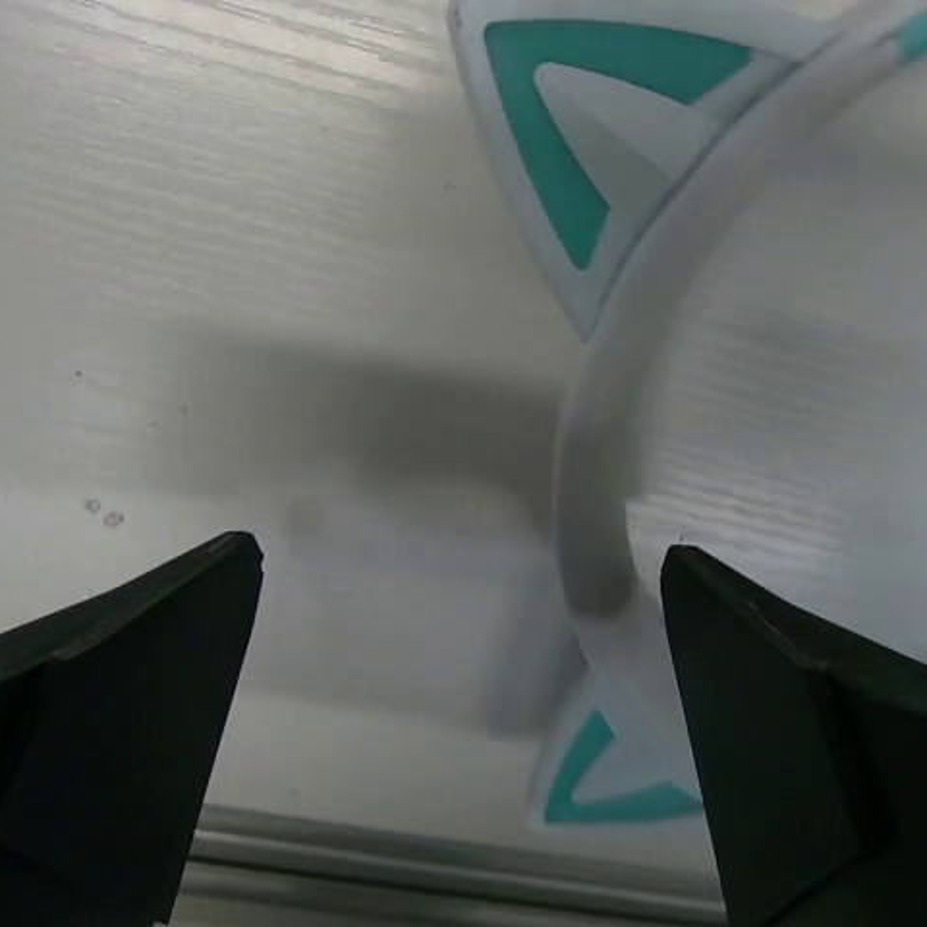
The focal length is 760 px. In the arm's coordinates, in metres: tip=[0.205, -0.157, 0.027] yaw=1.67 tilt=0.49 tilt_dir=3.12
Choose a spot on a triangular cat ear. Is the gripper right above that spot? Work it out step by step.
Triangular cat ear: pixel (599, 97)
Where the gripper would land: (454, 514)
Error right in the image ≈ 0.027 m
Error up in the image ≈ 0.083 m
Image right, in the arm's axes = (cos(yaw), sin(yaw)) = (cos(1.67), sin(1.67)) = (-0.099, 0.995)
Image up, in the arm's axes = (-sin(yaw), cos(yaw)) = (-0.995, -0.099)
Move = error right × image right + error up × image up = 0.027 × (-0.099, 0.995) + 0.083 × (-0.995, -0.099) = (-0.085, 0.019) m
New position = tip + move = (0.205, -0.157) + (-0.085, 0.019) = (0.120, -0.138) m
Distance to move = √((-0.085)² + 0.019²) = 0.087 m
Lined up (within 0.02 m)? 0.087 ≥ 0.02, so no
